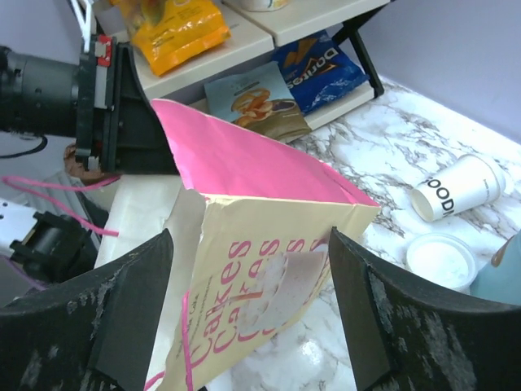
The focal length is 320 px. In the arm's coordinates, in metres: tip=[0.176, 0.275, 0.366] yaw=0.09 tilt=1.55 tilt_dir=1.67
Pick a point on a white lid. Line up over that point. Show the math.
White lid: at (440, 258)
Where the gripper would land: (286, 377)
Gap right in the picture ≈ 0.239 m
Gap up in the picture ≈ 0.146 m
Picture right, in the arm's axes = (cos(yaw), sin(yaw)) = (cos(0.09), sin(0.09)) = (0.996, 0.090)
Picture up, in the arm's axes = (-sin(yaw), cos(yaw)) = (-0.090, 0.996)
Move = gap right * picture right + gap up * picture up = 0.239 * (0.996, 0.090) + 0.146 * (-0.090, 0.996) = (0.225, 0.167) m
Target = tip + move = (0.176, 0.275) + (0.225, 0.167) = (0.401, 0.442) m
Length of the move = sqrt(0.225^2 + 0.167^2) = 0.280 m
Lined up before moving (within 0.02 m)? 0.280 >= 0.02, so no
